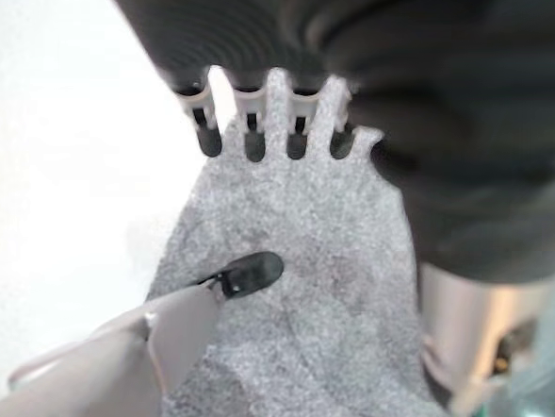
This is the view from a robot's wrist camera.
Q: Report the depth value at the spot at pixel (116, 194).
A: 61.2 centimeters.
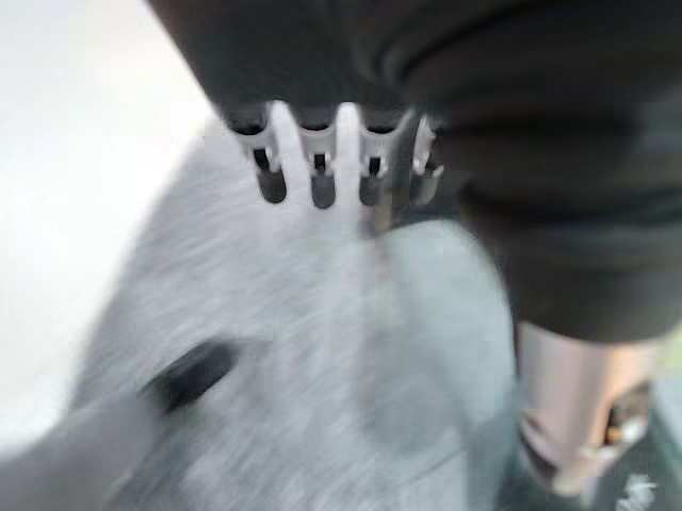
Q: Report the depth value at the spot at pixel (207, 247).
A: 62.8 centimeters.
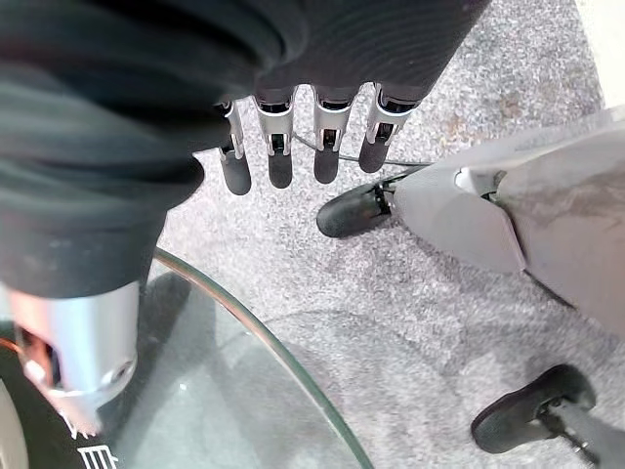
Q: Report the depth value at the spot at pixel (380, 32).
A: 6.1 centimeters.
